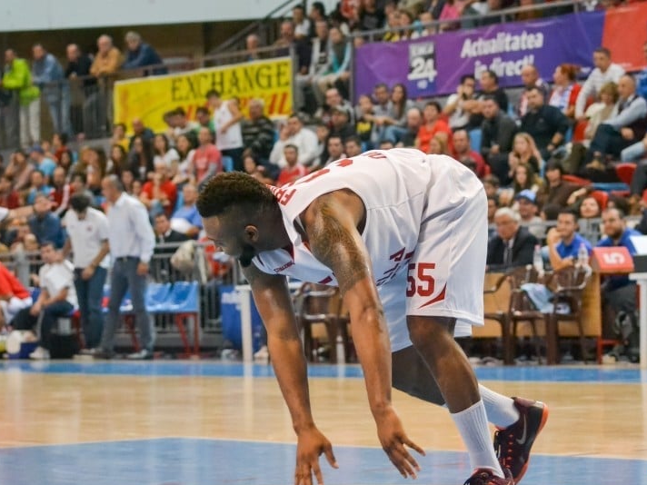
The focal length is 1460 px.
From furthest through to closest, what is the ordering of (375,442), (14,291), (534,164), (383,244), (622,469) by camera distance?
(14,291) → (534,164) → (375,442) → (622,469) → (383,244)

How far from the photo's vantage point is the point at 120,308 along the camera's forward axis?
19527mm

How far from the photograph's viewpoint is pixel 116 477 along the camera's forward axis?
21.2 feet

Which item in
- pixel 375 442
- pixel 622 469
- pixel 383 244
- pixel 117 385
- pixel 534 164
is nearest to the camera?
pixel 383 244

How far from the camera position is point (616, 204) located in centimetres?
1566

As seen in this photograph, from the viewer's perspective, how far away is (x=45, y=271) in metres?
20.4

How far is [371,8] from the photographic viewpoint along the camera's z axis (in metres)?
22.8

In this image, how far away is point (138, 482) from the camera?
20.5ft

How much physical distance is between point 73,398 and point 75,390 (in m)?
1.00

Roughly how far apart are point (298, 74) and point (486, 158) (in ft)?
18.5

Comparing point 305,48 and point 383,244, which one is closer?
point 383,244

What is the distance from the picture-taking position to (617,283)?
48.8 feet

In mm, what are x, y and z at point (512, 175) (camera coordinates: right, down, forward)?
(2241, -794, 17255)

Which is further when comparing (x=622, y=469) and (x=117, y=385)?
(x=117, y=385)

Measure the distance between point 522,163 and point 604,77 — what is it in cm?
167

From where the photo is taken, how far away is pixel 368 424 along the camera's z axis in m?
8.88

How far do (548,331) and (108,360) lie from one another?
664 centimetres

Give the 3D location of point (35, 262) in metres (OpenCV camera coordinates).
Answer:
(-4.27, 0.30, 21.75)

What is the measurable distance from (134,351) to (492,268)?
21.6ft

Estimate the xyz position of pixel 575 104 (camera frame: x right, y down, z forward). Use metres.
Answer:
(3.08, -1.68, 17.70)

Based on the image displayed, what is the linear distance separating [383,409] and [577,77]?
14464 millimetres

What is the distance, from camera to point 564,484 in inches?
226
